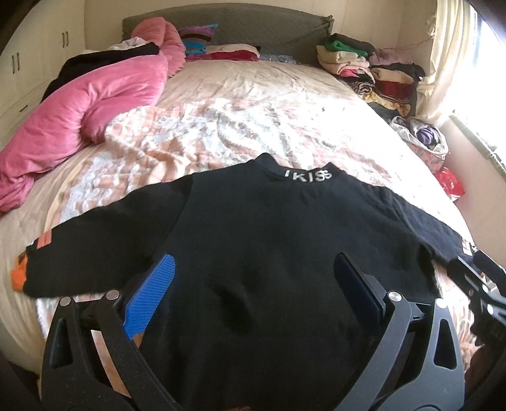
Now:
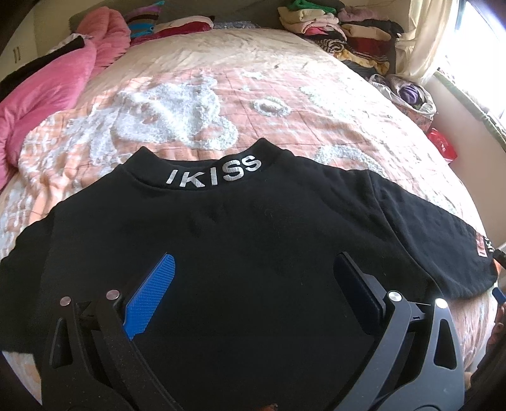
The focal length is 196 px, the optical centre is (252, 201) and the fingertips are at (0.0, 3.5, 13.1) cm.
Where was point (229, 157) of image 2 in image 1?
[318, 168]
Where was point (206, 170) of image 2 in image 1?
[306, 173]
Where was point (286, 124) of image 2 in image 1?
[339, 155]
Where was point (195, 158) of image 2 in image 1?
[292, 167]
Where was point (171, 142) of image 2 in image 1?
[273, 154]
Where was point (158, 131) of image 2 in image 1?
[261, 145]
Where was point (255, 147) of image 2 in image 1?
[328, 166]
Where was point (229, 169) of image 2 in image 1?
[318, 175]
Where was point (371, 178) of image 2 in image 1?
[387, 191]
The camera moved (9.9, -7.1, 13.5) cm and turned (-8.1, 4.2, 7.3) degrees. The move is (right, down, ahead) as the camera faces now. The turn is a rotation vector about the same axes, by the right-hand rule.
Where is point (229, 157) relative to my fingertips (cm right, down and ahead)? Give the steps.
Same point in image 1: (318, 168)
Lens distortion: too large to triangulate
Estimated depth: about 18.1 cm
Right of the camera: about -2.2 cm
Down from the camera: about -4.2 cm
Offset = (right, down, depth) - fingertips = (-2.2, -4.2, 18.1) - (0.0, 3.5, 13.1) = (-2.2, -7.7, 5.0) cm
Between the fingers? no
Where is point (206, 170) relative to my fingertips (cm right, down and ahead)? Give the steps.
Same point in image 1: (306, 173)
Lens distortion: small
Without the rotation = (306, 173) rotated by (8.1, -4.2, -7.3) degrees = (287, 139)
Shift in x = 287 - 206 = 81 px
Pixels from centre = 287 - 252 = 35 px
Depth = (focal length * move right - pixels from centre * move ahead) / shift = (196 * 9.9 - 35 * 13.5) / 81 = (1940.4 - 472.5) / 81 = 1467.9 / 81 = 18.1 cm
Right of the camera: about -4.4 cm
Down from the camera: about -2.9 cm
Offset = (right, down, depth) - fingertips = (-4.4, -2.9, 18.1) - (0.0, 3.5, 13.1) = (-4.4, -6.4, 5.0) cm
Between the fingers? no
